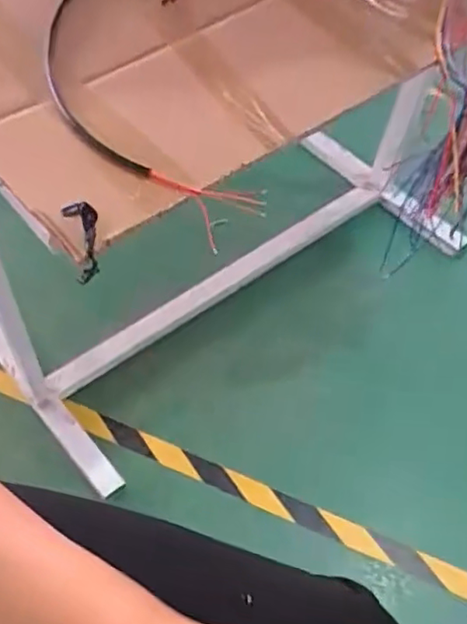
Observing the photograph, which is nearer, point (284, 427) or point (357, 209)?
point (284, 427)

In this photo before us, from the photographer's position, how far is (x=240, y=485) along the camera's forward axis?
1.037m

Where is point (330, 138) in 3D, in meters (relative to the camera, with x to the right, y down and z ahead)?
(0.208, -0.377, 1.445)

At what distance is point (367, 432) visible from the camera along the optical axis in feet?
3.431

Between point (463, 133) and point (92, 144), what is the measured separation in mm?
442

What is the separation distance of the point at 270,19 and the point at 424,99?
0.724 m

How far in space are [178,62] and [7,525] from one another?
570mm

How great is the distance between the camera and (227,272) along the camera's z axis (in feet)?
4.265

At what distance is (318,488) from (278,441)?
0.106 meters

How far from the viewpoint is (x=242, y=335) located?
1221 millimetres

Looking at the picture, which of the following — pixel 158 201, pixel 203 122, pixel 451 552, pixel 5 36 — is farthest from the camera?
pixel 451 552

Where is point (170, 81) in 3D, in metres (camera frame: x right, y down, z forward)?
(-0.070, -0.241, 0.675)

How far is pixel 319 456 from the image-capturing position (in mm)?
1048

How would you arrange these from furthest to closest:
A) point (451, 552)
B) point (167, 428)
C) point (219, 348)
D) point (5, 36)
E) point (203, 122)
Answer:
point (219, 348), point (167, 428), point (451, 552), point (5, 36), point (203, 122)

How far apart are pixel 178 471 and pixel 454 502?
450 millimetres

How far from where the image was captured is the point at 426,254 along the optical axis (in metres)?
1.358

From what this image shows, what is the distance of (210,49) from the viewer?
70.4cm

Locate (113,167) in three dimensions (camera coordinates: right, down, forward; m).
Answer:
(-0.116, -0.135, 0.585)

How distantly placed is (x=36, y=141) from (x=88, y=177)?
7.5 cm

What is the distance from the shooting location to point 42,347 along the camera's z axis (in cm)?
116.7

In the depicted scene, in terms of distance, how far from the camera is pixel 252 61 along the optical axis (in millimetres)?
720

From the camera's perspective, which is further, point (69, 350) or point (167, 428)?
point (69, 350)

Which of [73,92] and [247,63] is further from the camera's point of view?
[247,63]
